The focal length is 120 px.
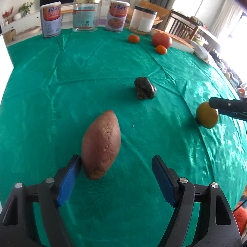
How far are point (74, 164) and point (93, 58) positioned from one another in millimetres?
209

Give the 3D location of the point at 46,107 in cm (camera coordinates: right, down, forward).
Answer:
(-11.0, -2.3, 14.0)

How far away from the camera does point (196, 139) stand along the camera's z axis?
0.594ft

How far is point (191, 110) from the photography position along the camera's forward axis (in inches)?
8.28

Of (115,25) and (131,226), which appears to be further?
(115,25)

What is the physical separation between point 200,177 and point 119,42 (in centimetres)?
36.3

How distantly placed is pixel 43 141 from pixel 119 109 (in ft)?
0.370

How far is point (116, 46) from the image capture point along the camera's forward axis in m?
0.256

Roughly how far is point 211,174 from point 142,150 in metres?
0.150

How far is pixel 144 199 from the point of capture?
0.120 metres

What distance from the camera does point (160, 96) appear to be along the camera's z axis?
202mm

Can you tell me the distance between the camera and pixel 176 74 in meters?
0.260

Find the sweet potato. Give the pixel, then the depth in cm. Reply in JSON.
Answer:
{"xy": [101, 146], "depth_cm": 10.4}

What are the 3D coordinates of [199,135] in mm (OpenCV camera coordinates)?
(143, 22, 187)

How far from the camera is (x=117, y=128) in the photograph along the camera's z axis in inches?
4.86

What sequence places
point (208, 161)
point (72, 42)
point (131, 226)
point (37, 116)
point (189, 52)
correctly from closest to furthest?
1. point (131, 226)
2. point (37, 116)
3. point (208, 161)
4. point (72, 42)
5. point (189, 52)

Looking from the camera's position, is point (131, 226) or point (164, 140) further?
point (164, 140)

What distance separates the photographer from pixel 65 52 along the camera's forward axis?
205mm
